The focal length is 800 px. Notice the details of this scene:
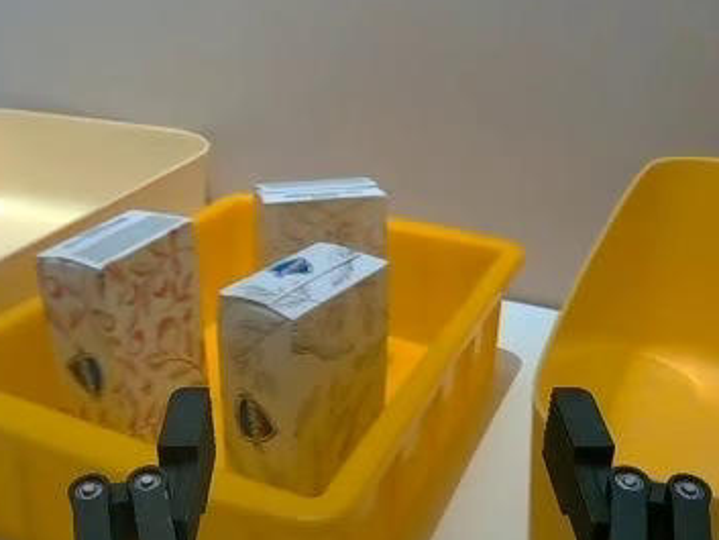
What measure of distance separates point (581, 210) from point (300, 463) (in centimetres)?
27.6

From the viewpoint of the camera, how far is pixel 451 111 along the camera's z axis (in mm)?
500

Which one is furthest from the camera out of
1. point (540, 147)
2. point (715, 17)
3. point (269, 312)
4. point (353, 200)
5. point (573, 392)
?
point (540, 147)

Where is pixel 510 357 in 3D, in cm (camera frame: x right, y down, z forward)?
(8.5, 5.0, 46.0)

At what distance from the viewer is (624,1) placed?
44.0cm

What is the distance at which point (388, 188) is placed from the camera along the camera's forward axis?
21.15 inches

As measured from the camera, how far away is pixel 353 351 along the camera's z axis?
12.02 inches

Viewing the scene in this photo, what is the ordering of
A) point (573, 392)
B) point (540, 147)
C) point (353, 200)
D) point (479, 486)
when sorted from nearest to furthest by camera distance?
point (573, 392) → point (479, 486) → point (353, 200) → point (540, 147)

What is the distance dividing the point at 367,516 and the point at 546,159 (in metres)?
0.286

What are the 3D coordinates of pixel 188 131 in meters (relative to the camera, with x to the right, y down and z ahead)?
(-0.125, -0.101, 0.581)

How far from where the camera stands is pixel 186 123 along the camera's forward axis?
57.9 centimetres

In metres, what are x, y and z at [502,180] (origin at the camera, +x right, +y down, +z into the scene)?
(0.089, -0.056, 0.504)

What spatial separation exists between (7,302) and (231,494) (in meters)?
0.192

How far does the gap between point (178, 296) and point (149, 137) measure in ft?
0.891

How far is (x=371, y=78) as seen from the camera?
0.511 metres

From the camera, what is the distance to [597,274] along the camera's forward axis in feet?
1.042

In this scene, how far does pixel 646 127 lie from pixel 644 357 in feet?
0.431

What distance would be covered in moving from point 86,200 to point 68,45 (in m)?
0.118

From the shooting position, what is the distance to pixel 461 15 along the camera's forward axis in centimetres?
47.5

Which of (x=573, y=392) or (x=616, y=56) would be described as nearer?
(x=573, y=392)

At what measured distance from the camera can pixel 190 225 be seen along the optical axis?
0.345 meters

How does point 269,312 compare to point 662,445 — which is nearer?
point 269,312

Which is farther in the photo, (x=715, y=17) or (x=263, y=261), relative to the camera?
(x=715, y=17)
